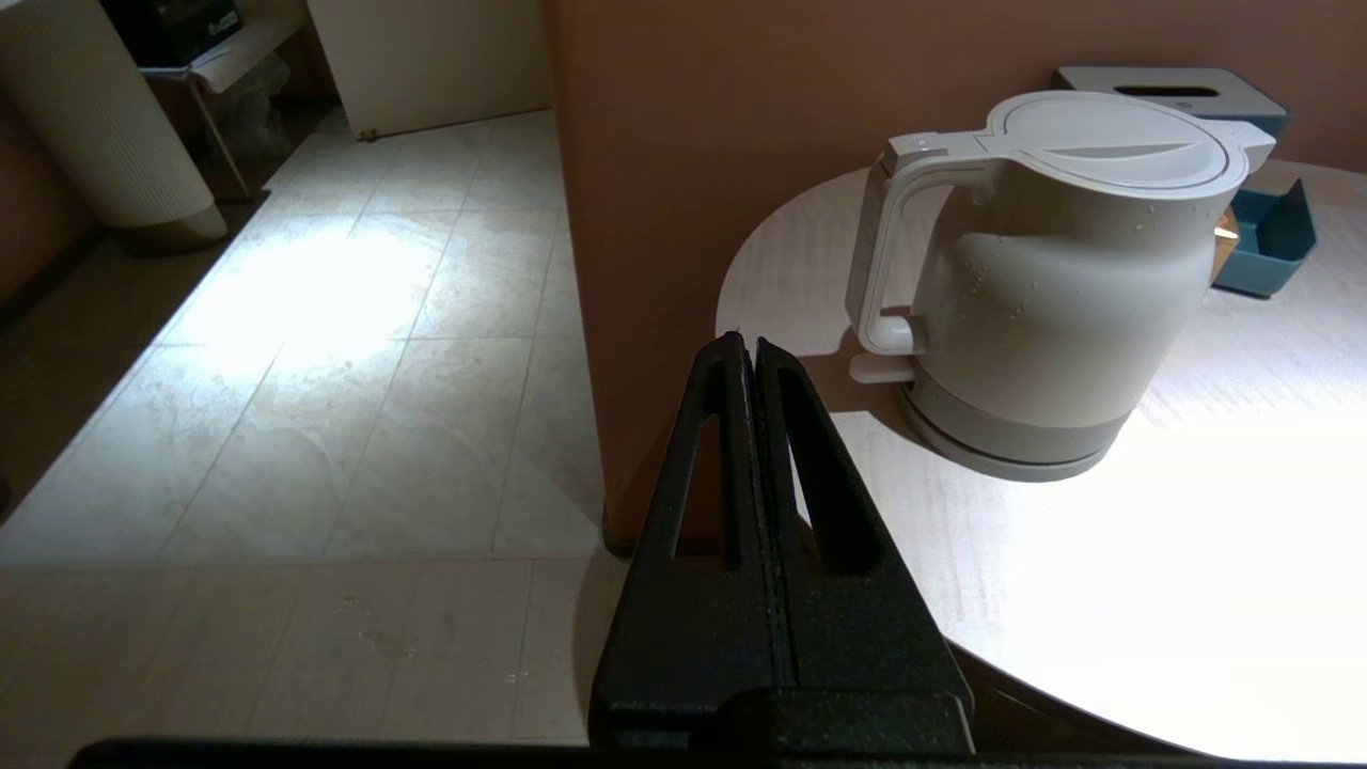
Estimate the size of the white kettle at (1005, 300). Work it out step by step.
Physical span: about 21.4 cm
Endpoints: (938, 450), (1100, 94)
Span in the image = sqrt((1100 - 938)^2 + (450 - 94)^2) = 391 px
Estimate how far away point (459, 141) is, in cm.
233.2
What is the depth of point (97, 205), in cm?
175.7
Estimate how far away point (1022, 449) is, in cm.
40.3
